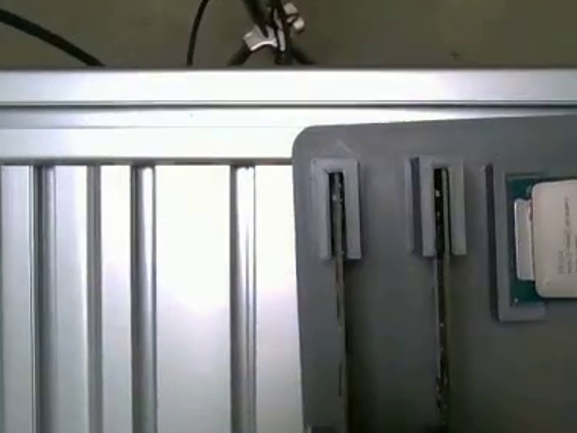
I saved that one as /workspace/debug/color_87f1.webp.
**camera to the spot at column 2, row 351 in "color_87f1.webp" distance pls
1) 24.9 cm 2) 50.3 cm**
1) 24.9 cm

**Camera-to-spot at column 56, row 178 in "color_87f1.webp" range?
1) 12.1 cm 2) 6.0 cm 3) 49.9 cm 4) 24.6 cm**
4) 24.6 cm

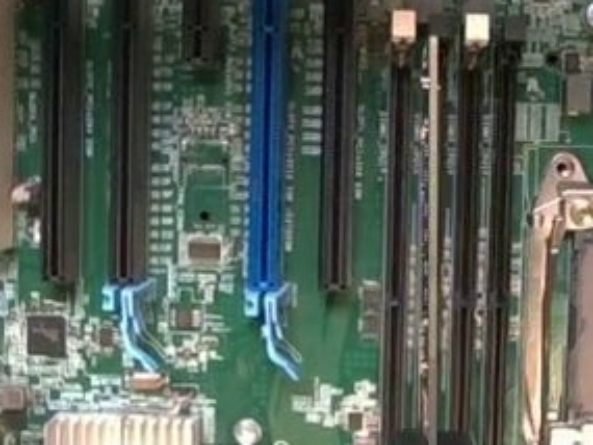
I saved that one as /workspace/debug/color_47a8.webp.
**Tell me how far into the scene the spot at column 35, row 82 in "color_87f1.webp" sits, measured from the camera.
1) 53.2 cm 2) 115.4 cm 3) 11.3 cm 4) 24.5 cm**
4) 24.5 cm

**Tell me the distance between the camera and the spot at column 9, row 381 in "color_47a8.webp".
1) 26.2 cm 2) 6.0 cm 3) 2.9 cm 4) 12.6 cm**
1) 26.2 cm

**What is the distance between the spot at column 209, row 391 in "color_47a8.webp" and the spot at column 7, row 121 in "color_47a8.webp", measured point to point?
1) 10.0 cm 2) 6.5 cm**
1) 10.0 cm

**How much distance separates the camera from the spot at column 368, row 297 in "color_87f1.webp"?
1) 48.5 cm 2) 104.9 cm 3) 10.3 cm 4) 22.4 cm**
4) 22.4 cm

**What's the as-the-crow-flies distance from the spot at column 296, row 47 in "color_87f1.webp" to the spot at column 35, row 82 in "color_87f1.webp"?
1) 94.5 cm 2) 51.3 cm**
2) 51.3 cm

